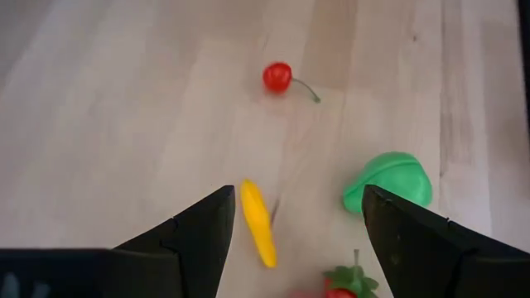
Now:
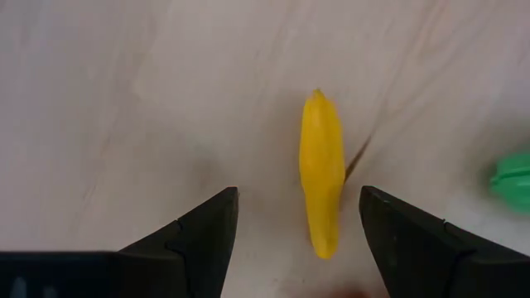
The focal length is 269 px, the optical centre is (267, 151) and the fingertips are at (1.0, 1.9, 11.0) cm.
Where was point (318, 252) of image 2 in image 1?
[266, 263]
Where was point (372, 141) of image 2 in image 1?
[281, 197]
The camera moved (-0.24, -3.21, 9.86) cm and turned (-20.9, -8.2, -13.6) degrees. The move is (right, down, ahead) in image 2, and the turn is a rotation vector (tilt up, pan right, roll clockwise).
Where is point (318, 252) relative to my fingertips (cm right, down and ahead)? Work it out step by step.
In image 1: (266, 263)
Lens distortion: small
Corrected for the turn = (266, 263) rotated by (20.9, 8.2, 13.6) degrees = (290, 161)
Disparity in y = 161 - 252 = -91 px
Pixels from centre = 161 - 151 = 10 px
Depth = (focal length · move down - pixels from centre · move ahead) / disparity = (269 · (-3.21) - 10 · 9.86) / (-91) = (-863.49 - 98.6) / (-91) = -962.09 / (-91) = 10.6 cm
Right of the camera = (x - centre x) · depth / focal length = (318 - 267) · 10.6 / 269 = 2.0 cm
Down from the camera = (y - centre y) · depth / focal length = (252 - 151) · 10.6 / 269 = 4.0 cm
Offset = (right, down, depth) - fingertips = (2.0, 4.0, 10.6) - (1.0, 1.9, 11.0) = (1.0, 2.1, -0.4) cm
If I closed now, would that point be between the fingertips? no
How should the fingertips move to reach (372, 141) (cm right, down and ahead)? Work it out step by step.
In image 1: (281, 197)
Lens distortion: small
Corrected for the turn = (281, 197) rotated by (20.9, 8.2, 13.6) degrees = (321, 105)
Disparity in x = 321 - 372 = -51 px
Pixels from centre = 321 - 267 = 54 px
Depth = (focal length · move right - pixels from centre · move ahead) / disparity = (269 · (-0.24) - 54 · 9.86) / (-51) = (-64.56 - 532.44) / (-51) = -597 / (-51) = 11.7 cm
Right of the camera = (x - centre x) · depth / focal length = (372 - 267) · 11.7 / 269 = 4.6 cm
Down from the camera = (y - centre y) · depth / focal length = (141 - 151) · 11.7 / 269 = -0.4 cm
Offset = (right, down, depth) - fingertips = (4.6, -0.4, 11.7) - (1.0, 1.9, 11.0) = (3.6, -2.3, 0.7) cm
If I closed now, would that point be between the fingertips? no
